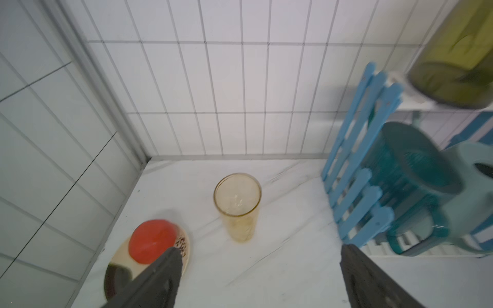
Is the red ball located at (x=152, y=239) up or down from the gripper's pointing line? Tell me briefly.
Go down.
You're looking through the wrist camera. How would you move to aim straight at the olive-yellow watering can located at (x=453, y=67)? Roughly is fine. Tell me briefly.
29 cm right and 8 cm up should do it.
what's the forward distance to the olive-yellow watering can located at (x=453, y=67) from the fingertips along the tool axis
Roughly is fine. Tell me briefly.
21 cm in the pointing direction.
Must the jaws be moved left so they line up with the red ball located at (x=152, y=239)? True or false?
true
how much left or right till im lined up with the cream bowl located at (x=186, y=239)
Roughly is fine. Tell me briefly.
Approximately 14 cm left.
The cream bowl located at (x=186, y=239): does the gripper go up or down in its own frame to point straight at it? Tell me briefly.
The gripper should go down.
